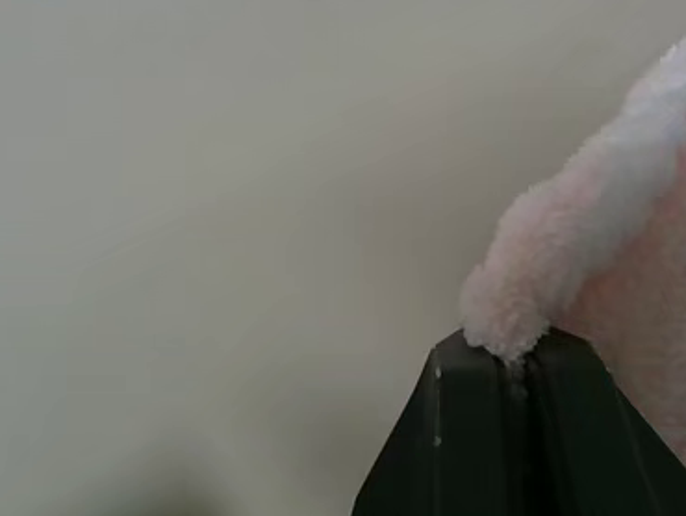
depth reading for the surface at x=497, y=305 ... 81 mm.
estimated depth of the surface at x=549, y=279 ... 81 mm.
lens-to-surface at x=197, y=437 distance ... 169 mm.
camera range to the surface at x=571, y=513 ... 58 mm.
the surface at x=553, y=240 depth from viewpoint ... 82 mm.
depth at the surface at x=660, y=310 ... 91 mm.
